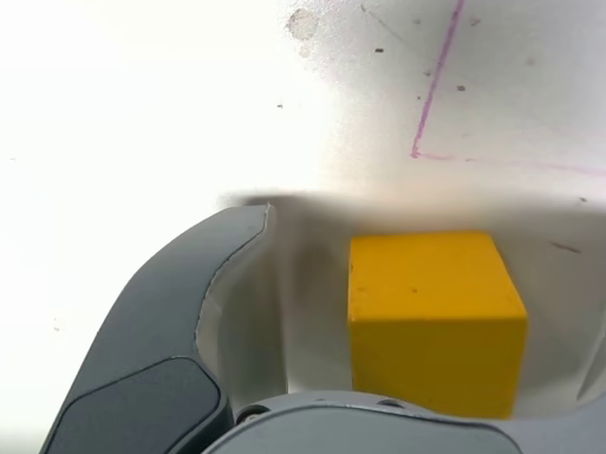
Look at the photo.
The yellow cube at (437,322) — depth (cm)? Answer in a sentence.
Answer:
Looking through the camera, the yellow cube at (437,322) is about 10.6 cm away.
